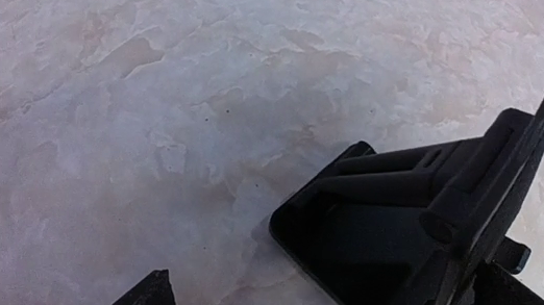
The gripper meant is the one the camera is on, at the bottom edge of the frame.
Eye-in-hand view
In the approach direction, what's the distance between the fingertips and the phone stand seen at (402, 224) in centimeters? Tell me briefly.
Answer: It's 6.7 centimeters.
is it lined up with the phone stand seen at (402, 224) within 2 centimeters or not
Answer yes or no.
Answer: No
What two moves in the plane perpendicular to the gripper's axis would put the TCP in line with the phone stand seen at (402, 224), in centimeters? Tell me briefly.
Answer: Go 4.0 centimeters right and 3.9 centimeters down.
